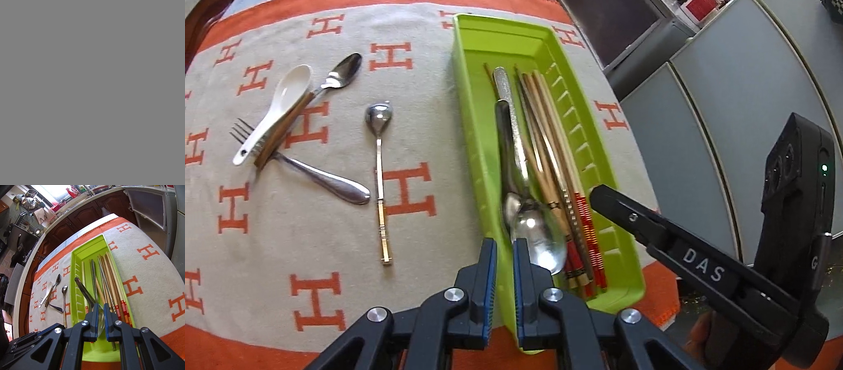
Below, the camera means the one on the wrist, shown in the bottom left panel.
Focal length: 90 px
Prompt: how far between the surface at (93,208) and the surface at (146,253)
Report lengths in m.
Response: 0.934 m

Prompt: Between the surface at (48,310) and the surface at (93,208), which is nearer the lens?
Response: The surface at (48,310)

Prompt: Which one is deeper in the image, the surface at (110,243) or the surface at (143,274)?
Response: The surface at (110,243)

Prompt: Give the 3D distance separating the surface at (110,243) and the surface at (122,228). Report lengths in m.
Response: 0.093 m

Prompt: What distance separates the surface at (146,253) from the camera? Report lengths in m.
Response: 0.184 m

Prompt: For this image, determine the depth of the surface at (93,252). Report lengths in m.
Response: 0.283 m

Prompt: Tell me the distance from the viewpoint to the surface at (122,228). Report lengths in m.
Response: 0.277 m

